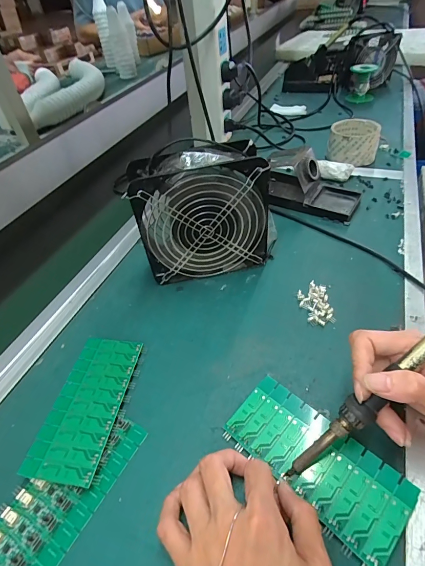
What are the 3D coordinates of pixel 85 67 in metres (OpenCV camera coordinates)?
(-0.461, -0.781, 1.169)

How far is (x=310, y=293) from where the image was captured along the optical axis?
15.08 inches

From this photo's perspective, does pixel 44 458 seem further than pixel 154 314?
No

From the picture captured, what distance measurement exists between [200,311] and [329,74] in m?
0.907

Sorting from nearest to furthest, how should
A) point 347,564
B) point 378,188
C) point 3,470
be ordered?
point 347,564 < point 3,470 < point 378,188

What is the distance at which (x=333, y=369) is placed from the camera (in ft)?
1.055

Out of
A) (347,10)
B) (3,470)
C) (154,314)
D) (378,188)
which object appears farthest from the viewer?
(347,10)

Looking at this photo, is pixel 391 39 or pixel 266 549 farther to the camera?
pixel 391 39

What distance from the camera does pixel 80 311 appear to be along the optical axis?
0.408 meters

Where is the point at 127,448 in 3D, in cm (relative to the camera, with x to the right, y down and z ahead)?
(-7.5, 14.6, 28.5)

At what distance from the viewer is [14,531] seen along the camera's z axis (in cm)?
24.7

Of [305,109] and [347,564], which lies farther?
[305,109]

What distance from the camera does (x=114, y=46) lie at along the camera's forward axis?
123.4 cm

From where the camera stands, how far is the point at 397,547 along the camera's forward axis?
0.217 m

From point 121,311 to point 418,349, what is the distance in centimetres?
31.0

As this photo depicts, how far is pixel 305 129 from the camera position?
734mm

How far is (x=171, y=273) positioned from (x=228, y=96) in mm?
352

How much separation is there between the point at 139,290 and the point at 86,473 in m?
0.217

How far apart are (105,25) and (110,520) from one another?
63.78 inches

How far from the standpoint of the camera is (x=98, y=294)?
425 mm

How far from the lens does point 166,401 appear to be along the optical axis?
31.1cm

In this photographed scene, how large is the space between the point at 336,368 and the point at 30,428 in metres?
0.303

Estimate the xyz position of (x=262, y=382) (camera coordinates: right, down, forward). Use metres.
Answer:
(0.048, 0.094, 0.305)
